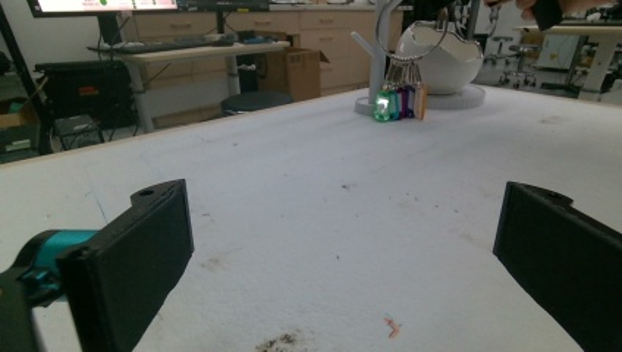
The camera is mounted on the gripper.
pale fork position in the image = not in this picture
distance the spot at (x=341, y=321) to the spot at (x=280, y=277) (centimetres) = 4
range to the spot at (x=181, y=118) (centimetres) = 201
